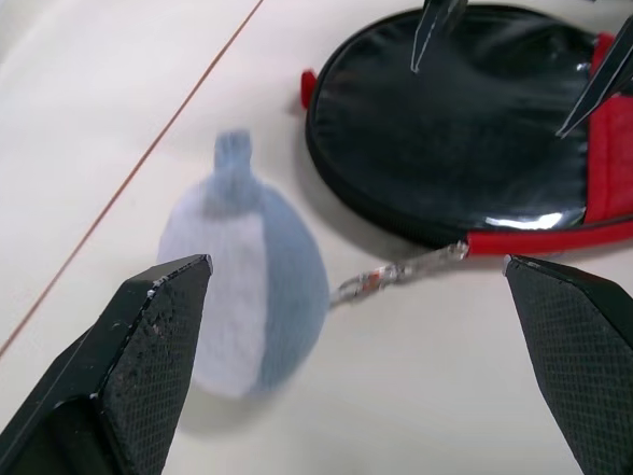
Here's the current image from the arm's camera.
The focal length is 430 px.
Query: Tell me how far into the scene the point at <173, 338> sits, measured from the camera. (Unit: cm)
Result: Looks like 7.7 cm.
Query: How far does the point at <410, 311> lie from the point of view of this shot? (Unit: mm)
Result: 198 mm or so.
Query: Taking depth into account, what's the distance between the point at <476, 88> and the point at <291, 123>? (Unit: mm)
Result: Roughly 114 mm.
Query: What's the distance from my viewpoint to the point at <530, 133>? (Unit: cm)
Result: Close to 22.7 cm.
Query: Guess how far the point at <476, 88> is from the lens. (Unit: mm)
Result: 250 mm from the camera.
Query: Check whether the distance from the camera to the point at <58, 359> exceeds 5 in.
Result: No.
